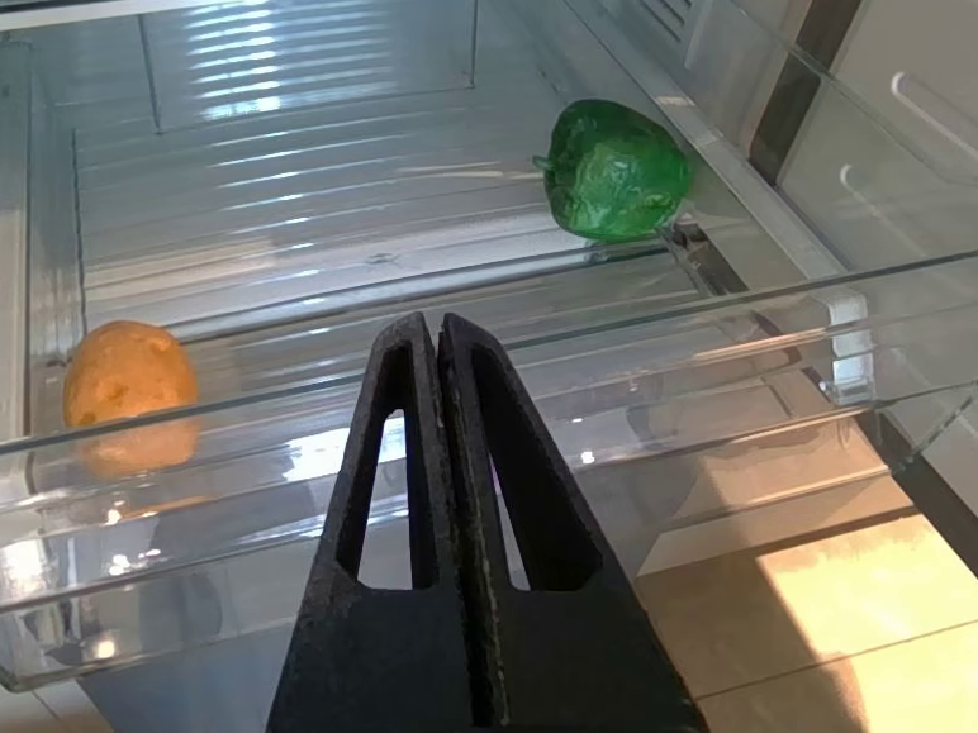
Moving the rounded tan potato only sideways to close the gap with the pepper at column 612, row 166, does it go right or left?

Right.

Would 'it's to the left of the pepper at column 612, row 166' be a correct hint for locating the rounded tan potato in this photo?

Yes.

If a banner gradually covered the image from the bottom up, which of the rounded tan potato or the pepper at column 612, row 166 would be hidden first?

The rounded tan potato.

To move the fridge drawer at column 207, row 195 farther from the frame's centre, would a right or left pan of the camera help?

Right.

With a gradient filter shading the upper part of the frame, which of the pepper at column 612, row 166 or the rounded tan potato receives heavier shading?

The pepper.

